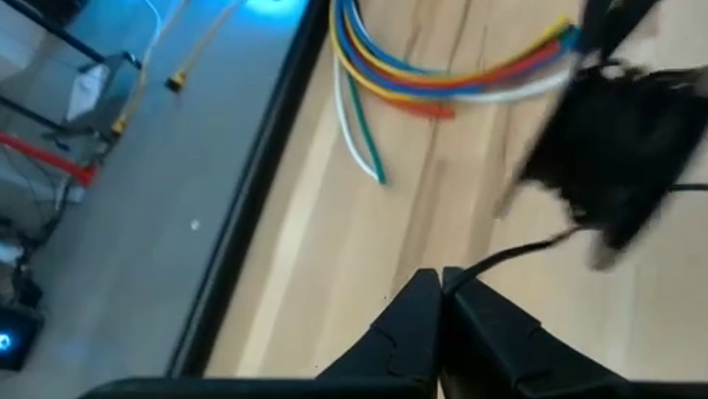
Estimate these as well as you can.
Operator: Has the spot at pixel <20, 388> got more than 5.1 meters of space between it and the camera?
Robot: no
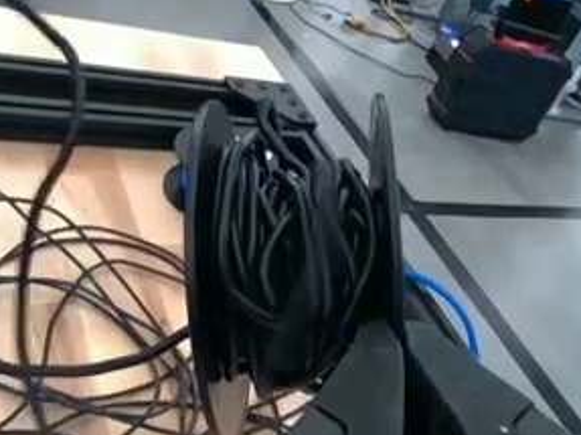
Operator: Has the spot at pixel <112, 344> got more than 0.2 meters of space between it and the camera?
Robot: yes
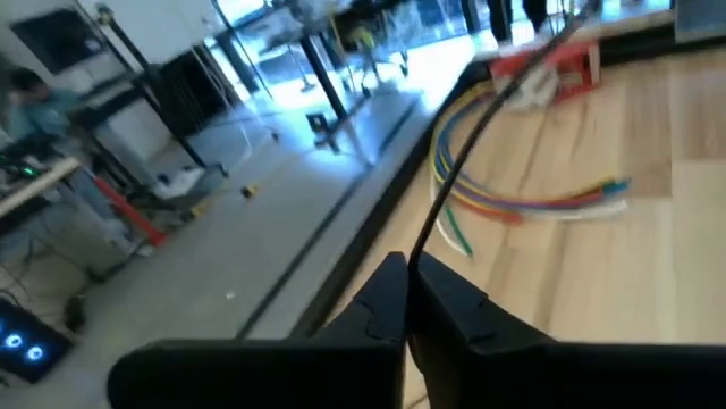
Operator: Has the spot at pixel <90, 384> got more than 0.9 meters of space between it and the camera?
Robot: yes
